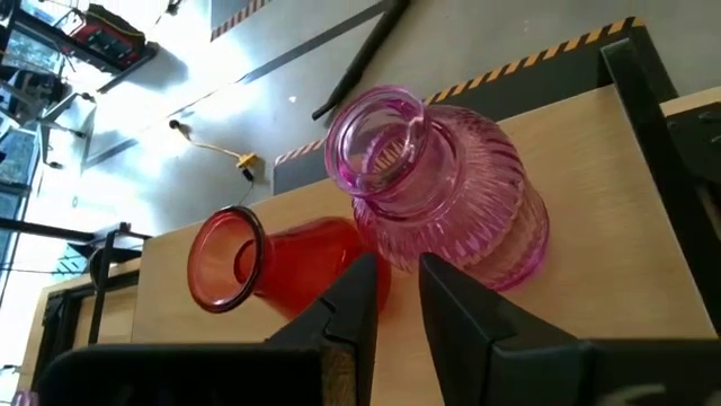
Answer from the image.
**Of the red vase seen at (x=284, y=265) or the ribbed pink vase seen at (x=424, y=162), which would a left-moving sweep hit last?**
the red vase

**Which direction, right or left in the image, do you nudge the red vase seen at (x=284, y=265) to move it farther from the ribbed pink vase seen at (x=424, y=162)?**
left

**Applying a synthetic depth-of-field filter focused right near the lens, which would lose less detail, the red vase seen at (x=284, y=265) or the ribbed pink vase seen at (x=424, y=162)?**
the ribbed pink vase

